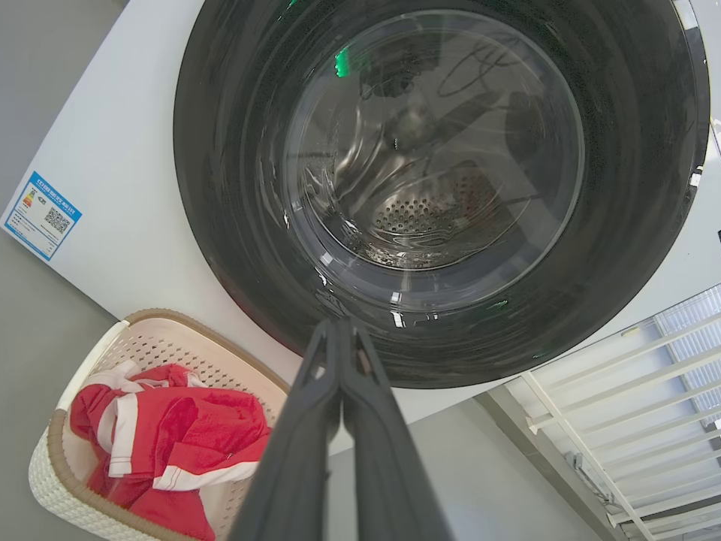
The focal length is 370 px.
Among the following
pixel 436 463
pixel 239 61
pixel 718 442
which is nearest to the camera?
pixel 239 61

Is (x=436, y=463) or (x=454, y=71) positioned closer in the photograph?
(x=454, y=71)

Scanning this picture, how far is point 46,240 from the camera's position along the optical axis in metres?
0.412

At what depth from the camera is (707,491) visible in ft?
4.523

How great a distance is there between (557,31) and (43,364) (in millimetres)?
593

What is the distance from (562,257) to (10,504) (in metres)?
0.568

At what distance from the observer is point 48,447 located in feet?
0.867

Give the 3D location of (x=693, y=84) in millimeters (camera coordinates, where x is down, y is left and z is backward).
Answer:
(-134, -241, -255)

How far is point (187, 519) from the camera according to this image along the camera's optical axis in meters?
0.356

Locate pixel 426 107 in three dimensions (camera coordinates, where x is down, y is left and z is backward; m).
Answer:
(-0.153, -0.061, -0.339)

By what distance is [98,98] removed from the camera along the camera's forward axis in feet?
1.055

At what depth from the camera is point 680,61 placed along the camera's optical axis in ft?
0.815

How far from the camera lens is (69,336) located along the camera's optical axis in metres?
0.431

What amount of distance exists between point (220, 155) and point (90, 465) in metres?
0.346

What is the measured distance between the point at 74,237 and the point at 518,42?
49.5cm

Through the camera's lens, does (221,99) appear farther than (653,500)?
No

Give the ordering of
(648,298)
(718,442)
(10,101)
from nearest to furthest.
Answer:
(648,298) < (10,101) < (718,442)

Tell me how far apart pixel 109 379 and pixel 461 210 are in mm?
434

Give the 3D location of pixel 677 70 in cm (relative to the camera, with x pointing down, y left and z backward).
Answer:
(-14.3, -22.6, -25.2)

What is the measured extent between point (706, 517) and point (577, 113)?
196.3 centimetres

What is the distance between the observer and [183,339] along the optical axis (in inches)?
17.22

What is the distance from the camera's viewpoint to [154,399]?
1.300ft
